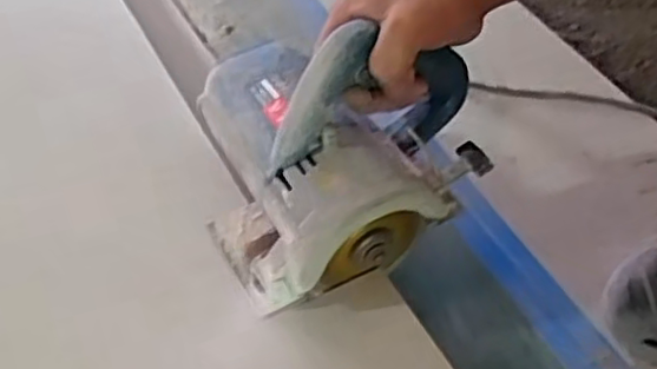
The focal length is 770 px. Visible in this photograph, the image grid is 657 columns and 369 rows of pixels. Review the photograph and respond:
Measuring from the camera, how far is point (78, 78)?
70.9cm

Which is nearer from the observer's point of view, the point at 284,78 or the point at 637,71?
the point at 284,78

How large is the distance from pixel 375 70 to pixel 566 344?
10.97 inches

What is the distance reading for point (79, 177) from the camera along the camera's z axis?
636 mm

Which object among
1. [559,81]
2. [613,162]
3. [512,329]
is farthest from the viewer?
[559,81]

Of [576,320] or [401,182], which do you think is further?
[576,320]

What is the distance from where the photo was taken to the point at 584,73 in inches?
31.28

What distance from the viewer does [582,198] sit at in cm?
68.9

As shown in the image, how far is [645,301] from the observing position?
560 mm

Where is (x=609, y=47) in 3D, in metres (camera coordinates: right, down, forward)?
(0.341, -0.165, 0.931)

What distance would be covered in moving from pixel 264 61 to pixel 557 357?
0.32m

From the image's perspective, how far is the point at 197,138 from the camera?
2.159ft

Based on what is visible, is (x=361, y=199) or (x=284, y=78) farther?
(x=284, y=78)

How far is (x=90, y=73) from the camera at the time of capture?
718 millimetres

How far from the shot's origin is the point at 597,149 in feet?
2.38

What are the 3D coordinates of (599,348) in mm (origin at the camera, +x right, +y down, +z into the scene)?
(211, 127, 583)

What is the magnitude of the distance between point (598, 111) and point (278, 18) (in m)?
0.36

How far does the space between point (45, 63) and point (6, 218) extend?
0.18m

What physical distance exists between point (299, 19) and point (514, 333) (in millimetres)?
441

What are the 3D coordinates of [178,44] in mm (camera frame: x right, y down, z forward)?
(-152, -142, 796)

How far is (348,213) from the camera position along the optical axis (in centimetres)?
51.2

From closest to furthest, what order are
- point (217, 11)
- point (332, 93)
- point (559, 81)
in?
1. point (332, 93)
2. point (559, 81)
3. point (217, 11)

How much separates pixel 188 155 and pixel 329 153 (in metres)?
0.18
